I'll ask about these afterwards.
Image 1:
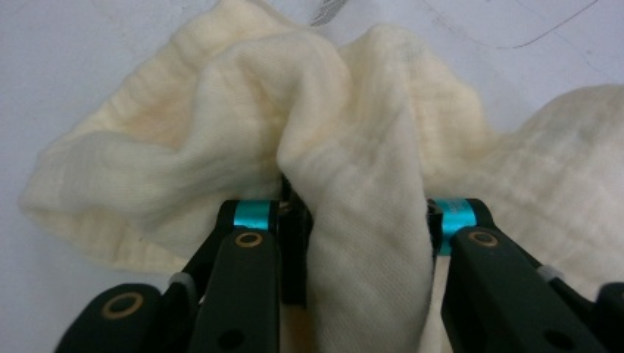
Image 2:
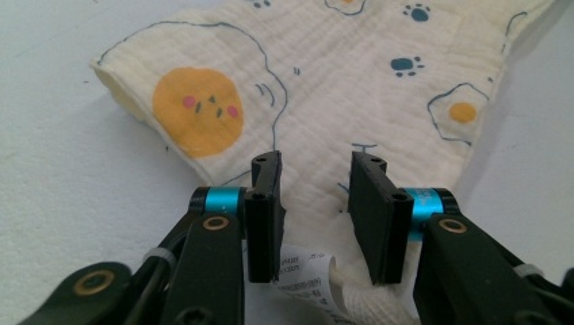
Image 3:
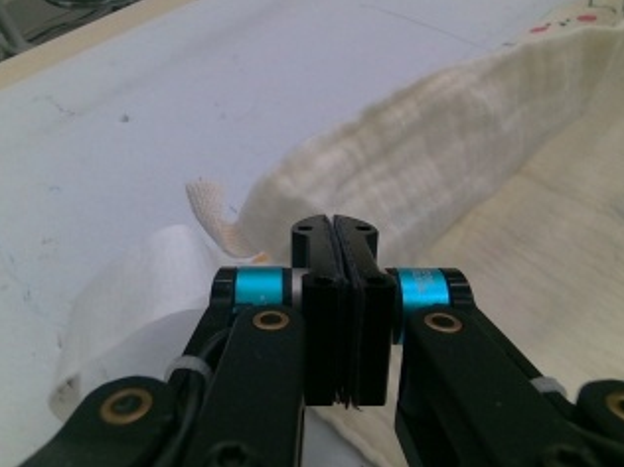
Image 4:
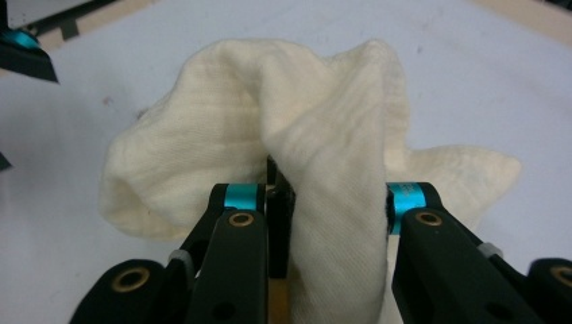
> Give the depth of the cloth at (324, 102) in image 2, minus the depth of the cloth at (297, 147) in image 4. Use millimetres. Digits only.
37
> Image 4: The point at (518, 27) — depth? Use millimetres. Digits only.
276
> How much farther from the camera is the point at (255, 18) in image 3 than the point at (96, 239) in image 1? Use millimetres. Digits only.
221
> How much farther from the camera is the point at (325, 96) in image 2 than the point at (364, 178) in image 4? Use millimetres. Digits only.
50
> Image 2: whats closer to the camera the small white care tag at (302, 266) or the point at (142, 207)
small white care tag at (302, 266)
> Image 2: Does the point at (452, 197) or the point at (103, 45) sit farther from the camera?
point at (103, 45)
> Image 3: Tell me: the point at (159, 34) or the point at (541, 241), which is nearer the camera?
point at (541, 241)
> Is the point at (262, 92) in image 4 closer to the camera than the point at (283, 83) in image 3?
yes
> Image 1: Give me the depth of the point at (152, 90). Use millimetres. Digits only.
107
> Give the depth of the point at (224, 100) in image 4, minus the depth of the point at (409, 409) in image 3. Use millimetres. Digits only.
38
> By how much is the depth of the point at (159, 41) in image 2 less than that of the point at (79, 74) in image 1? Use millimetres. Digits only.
21
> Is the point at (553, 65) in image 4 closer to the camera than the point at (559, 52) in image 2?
no
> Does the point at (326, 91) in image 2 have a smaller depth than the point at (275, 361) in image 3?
no
